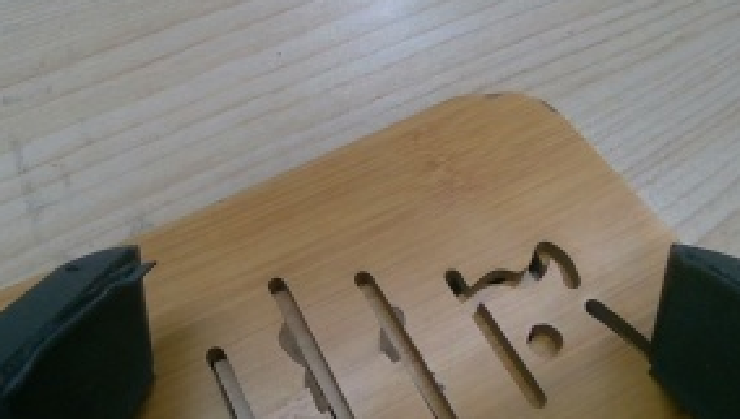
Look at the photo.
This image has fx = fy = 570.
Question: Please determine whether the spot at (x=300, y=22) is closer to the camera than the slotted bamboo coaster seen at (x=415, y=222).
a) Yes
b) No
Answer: b)

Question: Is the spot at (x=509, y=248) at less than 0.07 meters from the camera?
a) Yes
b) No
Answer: b)

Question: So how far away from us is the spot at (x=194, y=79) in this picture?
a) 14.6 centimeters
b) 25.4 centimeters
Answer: a)

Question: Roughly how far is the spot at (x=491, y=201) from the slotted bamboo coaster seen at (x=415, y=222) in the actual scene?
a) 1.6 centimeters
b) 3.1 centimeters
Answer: a)

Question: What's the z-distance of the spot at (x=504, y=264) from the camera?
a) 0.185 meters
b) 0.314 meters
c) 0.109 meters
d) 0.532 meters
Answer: c)

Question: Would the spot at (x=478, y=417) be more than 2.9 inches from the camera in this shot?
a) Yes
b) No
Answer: a)

